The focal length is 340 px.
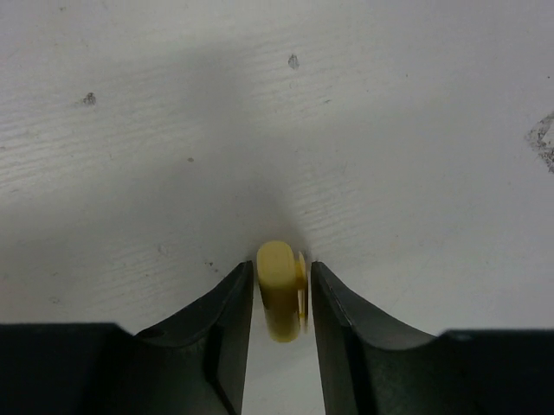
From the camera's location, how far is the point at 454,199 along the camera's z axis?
0.529ft

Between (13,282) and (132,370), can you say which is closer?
(132,370)

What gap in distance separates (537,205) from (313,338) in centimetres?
13.3

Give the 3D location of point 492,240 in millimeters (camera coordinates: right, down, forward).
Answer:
(107, 14, 173)

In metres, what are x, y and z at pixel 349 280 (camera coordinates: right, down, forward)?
(0.031, 0.033, 0.164)

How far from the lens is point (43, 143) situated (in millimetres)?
121

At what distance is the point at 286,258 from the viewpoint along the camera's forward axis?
0.129m

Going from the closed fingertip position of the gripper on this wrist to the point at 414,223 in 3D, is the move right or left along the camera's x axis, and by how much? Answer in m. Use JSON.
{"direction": "right", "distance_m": 0.063}

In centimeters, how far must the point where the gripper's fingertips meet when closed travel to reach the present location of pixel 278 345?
5.1

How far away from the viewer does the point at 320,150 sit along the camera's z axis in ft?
0.465

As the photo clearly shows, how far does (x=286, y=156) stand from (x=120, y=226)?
7.2 cm

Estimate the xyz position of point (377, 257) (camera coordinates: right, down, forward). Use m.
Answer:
(0.045, 0.021, 0.163)

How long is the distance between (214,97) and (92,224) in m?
0.069

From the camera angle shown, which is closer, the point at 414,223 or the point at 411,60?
the point at 411,60

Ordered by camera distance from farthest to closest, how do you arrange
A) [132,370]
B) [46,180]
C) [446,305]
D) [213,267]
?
[446,305], [213,267], [46,180], [132,370]

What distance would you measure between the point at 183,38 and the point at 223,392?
11.5 centimetres

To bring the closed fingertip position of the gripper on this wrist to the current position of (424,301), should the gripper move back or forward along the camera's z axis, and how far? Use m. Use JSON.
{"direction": "forward", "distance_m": 0.027}

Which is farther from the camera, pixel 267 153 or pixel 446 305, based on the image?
pixel 446 305

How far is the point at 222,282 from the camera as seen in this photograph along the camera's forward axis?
0.117m

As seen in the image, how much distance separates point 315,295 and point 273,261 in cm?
2.4

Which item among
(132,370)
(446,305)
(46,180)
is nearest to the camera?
(132,370)

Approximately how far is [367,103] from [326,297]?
0.082 m

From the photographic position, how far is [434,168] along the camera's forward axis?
154 mm

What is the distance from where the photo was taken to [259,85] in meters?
0.129

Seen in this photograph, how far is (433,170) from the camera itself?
0.154 meters

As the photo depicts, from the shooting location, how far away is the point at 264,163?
0.139 meters

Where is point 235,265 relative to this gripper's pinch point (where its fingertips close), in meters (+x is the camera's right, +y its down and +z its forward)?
(-0.020, 0.005, 0.001)
